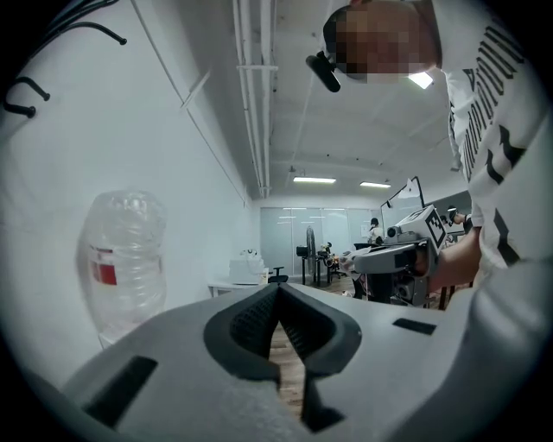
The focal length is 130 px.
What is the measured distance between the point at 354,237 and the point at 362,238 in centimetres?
30.9

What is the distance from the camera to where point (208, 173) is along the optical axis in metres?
1.271

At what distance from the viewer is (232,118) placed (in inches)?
71.07

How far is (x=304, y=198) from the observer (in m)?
4.153

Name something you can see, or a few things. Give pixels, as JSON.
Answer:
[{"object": "clear plastic bottle", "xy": [123, 263]}]

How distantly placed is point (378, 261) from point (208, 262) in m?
1.449

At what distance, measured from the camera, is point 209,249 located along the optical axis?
50.76 inches

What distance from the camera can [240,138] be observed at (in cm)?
241.1

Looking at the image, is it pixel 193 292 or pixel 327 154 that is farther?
pixel 327 154

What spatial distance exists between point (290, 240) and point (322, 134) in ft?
9.737

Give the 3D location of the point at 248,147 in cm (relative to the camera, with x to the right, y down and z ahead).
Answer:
(-64.5, -167.6, 268.5)

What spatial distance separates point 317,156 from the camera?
11.011 ft

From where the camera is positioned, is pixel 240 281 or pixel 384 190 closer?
pixel 240 281

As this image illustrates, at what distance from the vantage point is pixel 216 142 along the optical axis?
137.7 cm

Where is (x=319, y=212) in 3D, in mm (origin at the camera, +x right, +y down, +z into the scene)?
(1353, -274, 4074)

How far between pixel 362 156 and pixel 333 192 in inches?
58.33

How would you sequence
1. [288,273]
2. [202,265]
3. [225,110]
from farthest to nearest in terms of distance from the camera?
[288,273] > [225,110] > [202,265]

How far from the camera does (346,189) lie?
419.7 centimetres
